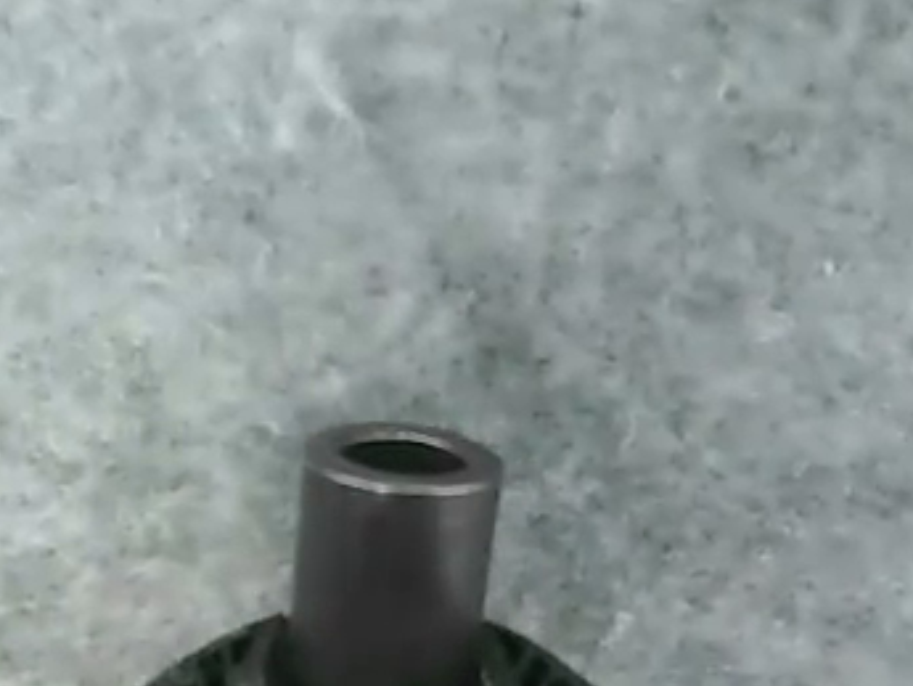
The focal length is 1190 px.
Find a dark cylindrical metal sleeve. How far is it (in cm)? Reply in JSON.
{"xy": [398, 496], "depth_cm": 11.0}
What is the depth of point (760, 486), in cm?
14.1
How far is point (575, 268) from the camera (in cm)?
13.7
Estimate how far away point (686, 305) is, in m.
0.138
